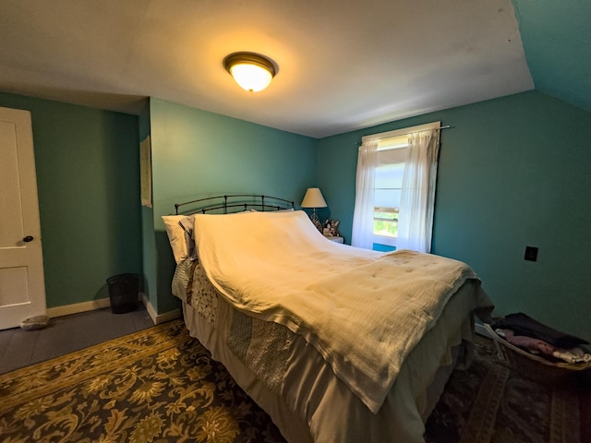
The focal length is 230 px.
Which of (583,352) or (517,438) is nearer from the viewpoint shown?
(517,438)

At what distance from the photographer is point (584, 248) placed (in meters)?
1.88

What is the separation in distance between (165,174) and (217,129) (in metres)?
0.83

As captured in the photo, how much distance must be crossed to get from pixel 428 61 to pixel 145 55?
2.05m

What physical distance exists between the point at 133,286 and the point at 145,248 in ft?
1.52

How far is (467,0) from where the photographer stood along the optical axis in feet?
3.78

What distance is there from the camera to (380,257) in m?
2.05

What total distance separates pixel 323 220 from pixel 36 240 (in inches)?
140

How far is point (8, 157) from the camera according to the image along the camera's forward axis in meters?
2.20

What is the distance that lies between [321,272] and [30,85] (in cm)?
312

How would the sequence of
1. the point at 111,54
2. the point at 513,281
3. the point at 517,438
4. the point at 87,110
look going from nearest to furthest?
the point at 517,438 → the point at 111,54 → the point at 513,281 → the point at 87,110

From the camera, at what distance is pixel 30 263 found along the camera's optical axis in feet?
7.68

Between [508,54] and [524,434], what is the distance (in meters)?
2.40

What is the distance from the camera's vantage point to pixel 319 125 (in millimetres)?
3207

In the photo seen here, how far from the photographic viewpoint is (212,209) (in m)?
2.85

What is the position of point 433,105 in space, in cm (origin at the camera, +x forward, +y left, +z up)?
(249, -149, 125)

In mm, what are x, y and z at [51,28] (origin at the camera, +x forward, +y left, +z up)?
(1370, 1452, 1150)

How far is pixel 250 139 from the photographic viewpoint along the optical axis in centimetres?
312

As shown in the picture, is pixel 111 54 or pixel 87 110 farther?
pixel 87 110

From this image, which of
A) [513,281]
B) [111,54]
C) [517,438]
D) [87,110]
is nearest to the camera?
[517,438]

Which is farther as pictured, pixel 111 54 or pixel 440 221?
pixel 440 221

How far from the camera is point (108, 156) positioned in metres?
2.78

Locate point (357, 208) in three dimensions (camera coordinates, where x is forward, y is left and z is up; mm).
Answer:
(3355, -908, 195)
